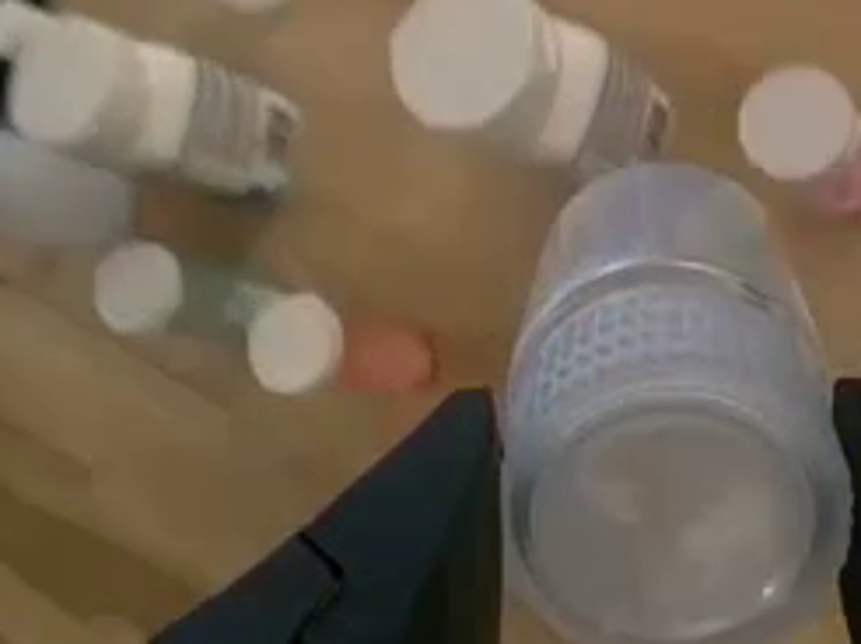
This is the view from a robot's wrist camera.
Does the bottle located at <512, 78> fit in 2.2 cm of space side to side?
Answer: no
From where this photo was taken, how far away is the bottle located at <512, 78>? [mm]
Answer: The bottle located at <512, 78> appears at a camera distance of 263 mm.
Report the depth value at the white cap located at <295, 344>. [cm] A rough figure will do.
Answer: In camera coordinates, the white cap located at <295, 344> has a depth of 30 cm.
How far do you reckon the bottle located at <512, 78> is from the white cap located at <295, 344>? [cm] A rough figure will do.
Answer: The Euclidean distance from the bottle located at <512, 78> to the white cap located at <295, 344> measures 10 cm.
